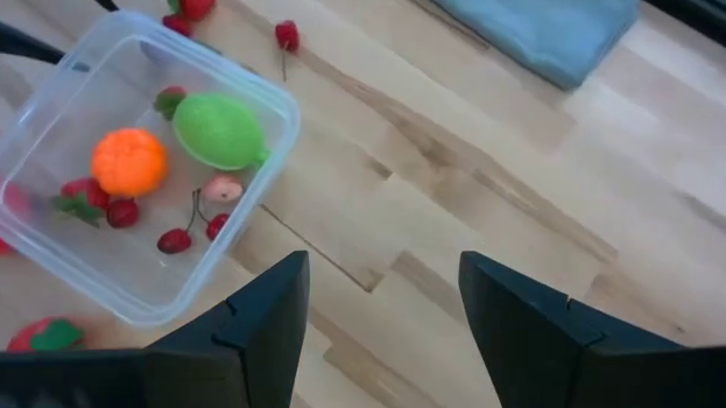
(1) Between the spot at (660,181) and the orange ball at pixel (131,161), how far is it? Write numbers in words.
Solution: Forty-one centimetres
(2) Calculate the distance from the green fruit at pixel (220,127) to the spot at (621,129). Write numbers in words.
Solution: Thirty-two centimetres
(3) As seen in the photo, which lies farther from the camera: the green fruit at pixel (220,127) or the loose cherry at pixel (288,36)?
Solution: The loose cherry
